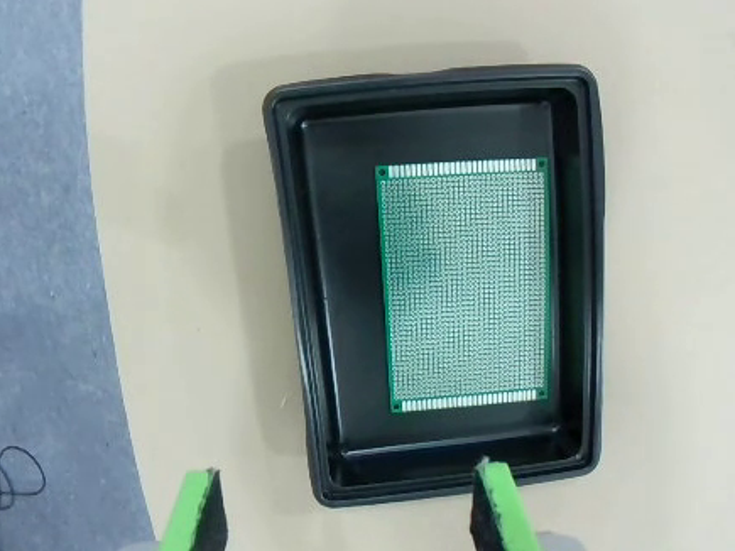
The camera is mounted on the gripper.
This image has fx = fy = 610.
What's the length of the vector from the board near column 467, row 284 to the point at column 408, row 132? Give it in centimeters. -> 8 cm
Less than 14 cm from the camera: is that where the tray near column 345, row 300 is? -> no
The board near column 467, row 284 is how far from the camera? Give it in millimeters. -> 283 mm
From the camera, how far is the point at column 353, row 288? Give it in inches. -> 11 in
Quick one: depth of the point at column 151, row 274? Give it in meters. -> 0.28 m
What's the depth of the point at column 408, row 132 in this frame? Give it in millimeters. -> 266 mm
